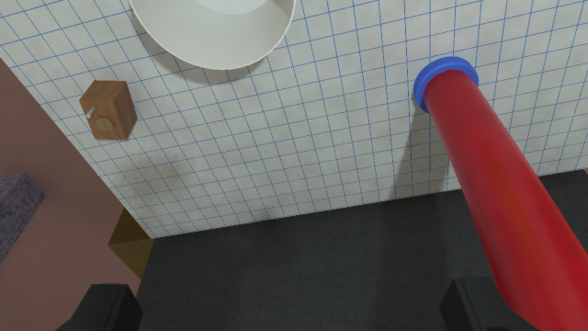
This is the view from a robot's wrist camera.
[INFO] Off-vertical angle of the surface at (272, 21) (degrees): 7 deg
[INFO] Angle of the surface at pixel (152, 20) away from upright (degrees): 2 deg
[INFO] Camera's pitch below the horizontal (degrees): 48 deg
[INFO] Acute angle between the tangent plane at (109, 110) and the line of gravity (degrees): 89 deg
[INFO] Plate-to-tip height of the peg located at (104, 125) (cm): 0.7 centimetres
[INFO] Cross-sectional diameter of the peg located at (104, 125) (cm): 2.4 centimetres
